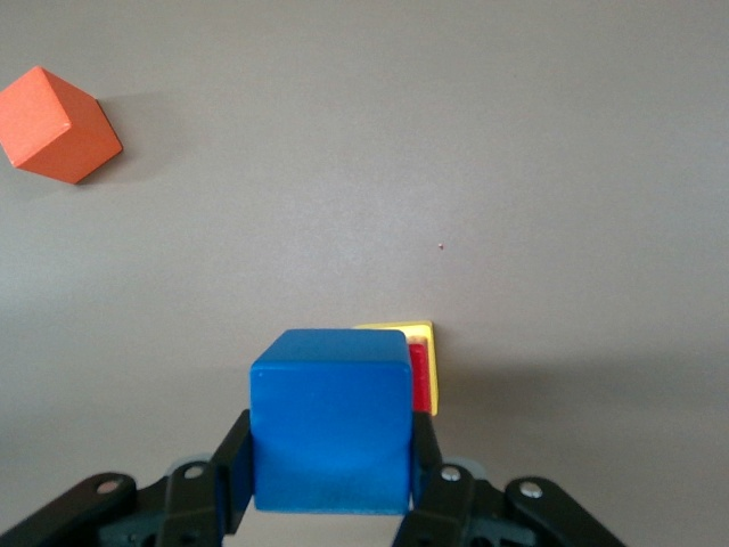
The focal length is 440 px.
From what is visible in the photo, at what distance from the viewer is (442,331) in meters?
0.286

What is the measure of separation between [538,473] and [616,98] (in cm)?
24.1

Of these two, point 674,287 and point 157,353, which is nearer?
point 674,287

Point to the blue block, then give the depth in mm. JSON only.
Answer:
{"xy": [330, 419], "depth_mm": 135}

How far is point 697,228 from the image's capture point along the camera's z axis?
265mm

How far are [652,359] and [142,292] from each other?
13.59 inches

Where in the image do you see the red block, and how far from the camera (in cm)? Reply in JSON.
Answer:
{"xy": [423, 378], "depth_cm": 20.8}

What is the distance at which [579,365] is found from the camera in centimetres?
27.2

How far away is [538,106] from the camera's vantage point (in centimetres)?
28.3

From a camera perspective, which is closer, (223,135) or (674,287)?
(674,287)

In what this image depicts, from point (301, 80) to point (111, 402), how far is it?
0.273m

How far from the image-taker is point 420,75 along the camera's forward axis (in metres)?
0.296

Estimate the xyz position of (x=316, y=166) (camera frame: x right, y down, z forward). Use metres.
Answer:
(-0.036, -0.075, 0.305)

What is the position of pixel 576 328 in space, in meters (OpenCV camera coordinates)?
(0.130, 0.033, 0.273)

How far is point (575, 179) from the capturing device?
277 mm

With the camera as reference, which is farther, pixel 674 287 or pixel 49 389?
pixel 49 389

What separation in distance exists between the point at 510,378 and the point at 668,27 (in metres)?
0.240

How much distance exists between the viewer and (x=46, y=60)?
34.5 centimetres

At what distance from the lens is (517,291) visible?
0.280 metres
